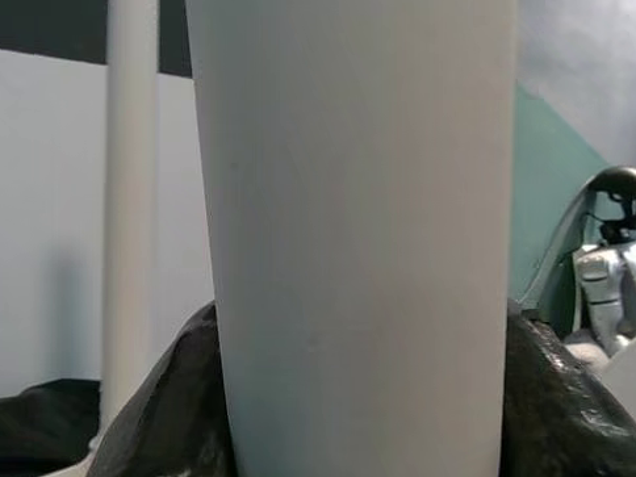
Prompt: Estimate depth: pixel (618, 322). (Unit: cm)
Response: 88 centimeters

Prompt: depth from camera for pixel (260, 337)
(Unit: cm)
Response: 6 centimeters

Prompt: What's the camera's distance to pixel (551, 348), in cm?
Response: 7 centimeters

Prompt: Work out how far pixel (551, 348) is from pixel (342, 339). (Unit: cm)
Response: 3 centimeters

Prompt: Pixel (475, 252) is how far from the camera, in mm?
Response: 59 millimeters

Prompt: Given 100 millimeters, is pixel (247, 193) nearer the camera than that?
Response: Yes

